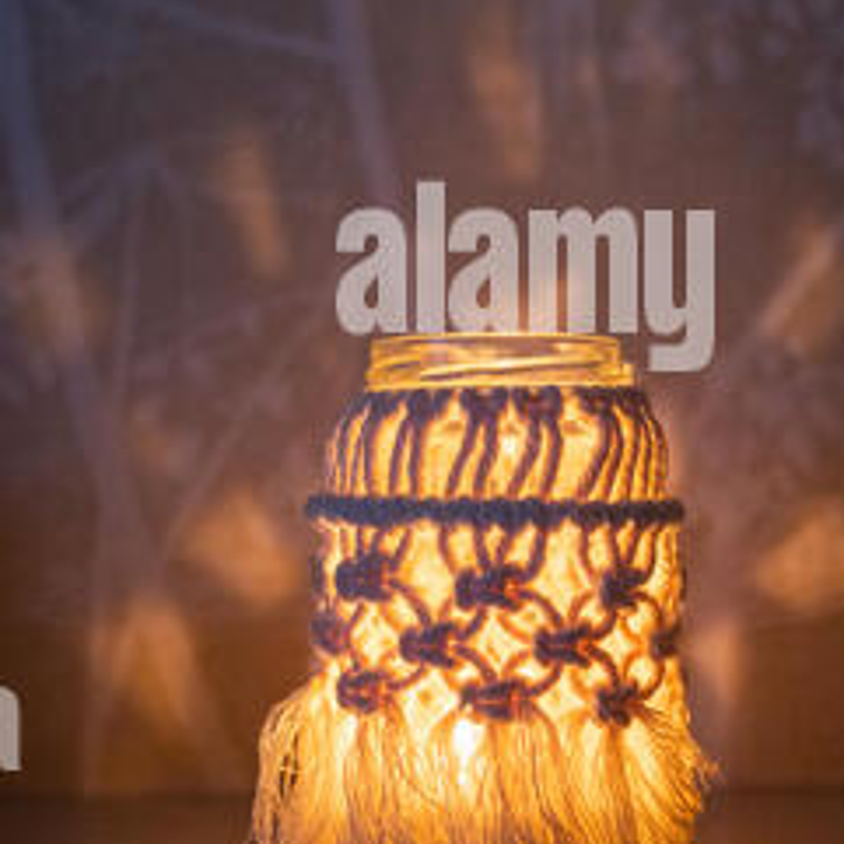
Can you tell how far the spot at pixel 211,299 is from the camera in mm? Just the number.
682
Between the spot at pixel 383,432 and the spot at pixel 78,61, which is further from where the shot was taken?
spot at pixel 78,61
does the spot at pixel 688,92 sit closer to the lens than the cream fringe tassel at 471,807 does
no
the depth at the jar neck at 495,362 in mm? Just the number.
567
